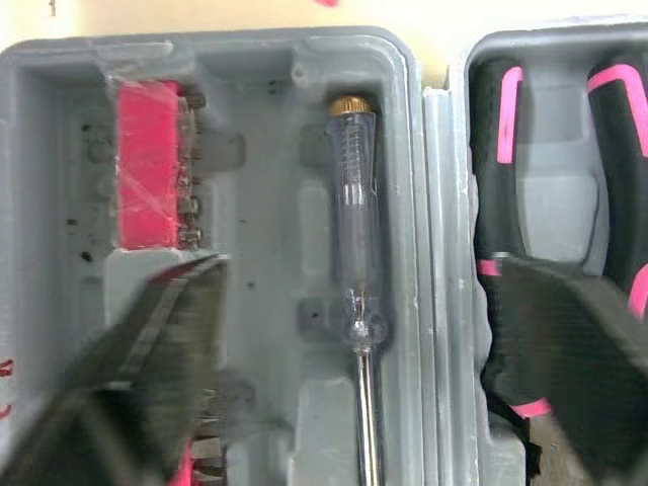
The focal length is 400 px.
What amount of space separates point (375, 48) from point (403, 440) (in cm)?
10.9

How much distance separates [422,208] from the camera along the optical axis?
0.112 meters

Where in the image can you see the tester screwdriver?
(352, 204)

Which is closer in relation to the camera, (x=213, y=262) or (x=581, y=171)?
(x=213, y=262)

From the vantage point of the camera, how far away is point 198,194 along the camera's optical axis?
120 mm

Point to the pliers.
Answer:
[495, 232]

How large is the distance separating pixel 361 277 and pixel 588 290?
0.059 metres

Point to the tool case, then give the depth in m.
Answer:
[253,204], 0.121 m

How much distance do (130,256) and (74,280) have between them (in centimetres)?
2.7

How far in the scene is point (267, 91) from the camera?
0.395 feet

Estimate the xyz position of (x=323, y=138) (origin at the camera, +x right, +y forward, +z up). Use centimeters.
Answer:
(0.0, 12.0, 3.2)

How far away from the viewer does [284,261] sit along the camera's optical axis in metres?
0.122

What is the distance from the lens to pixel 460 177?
0.106 m

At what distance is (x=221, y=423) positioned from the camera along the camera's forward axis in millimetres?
119

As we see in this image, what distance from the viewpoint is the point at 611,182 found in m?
0.113

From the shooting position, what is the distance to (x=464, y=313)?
107 mm

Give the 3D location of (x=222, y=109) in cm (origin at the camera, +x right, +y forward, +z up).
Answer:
(-3.1, 11.9, 4.0)
